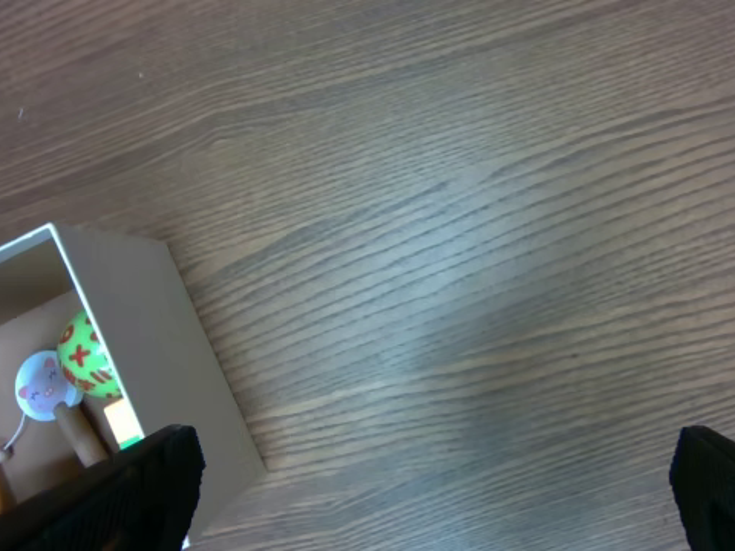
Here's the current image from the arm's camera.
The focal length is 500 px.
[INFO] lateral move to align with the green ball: 0.207 meters to the left
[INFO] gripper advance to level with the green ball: 0.173 meters
